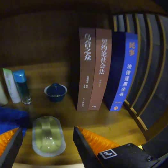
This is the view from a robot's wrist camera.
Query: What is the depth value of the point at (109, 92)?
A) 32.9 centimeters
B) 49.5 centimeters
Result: A) 32.9 centimeters
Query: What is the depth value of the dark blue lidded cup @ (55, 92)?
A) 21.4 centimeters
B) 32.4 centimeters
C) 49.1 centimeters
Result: B) 32.4 centimeters
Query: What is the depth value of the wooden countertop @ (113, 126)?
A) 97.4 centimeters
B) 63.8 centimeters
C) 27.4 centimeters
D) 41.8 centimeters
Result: C) 27.4 centimeters
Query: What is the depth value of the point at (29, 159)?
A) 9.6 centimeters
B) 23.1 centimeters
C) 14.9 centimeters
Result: C) 14.9 centimeters
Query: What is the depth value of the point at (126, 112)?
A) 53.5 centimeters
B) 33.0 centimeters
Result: B) 33.0 centimeters
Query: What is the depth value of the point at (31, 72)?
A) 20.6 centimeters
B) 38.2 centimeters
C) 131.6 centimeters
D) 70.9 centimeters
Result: B) 38.2 centimeters
